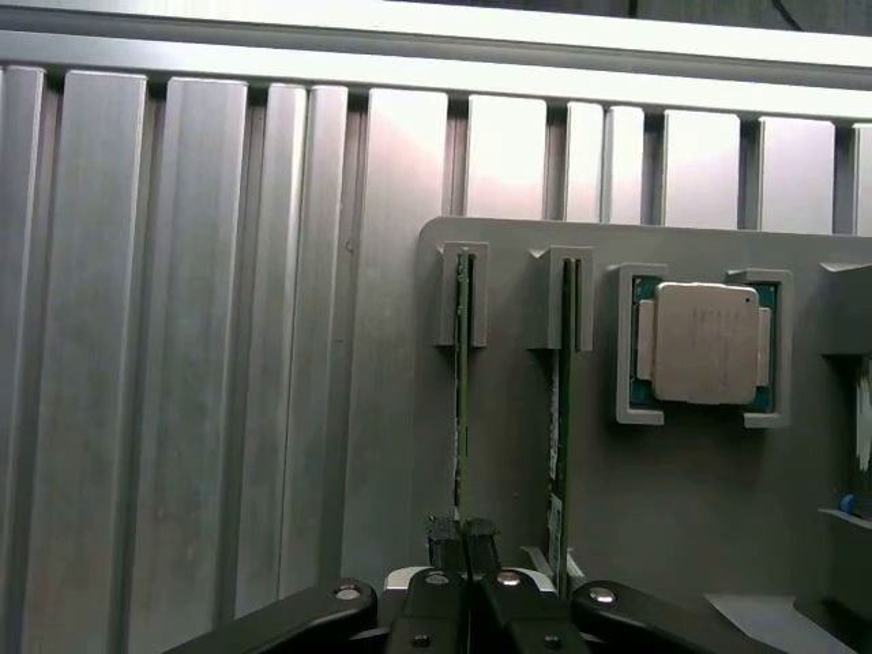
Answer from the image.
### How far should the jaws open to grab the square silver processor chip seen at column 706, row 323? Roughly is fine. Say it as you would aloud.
four centimetres

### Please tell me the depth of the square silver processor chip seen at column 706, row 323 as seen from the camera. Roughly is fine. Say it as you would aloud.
nineteen centimetres

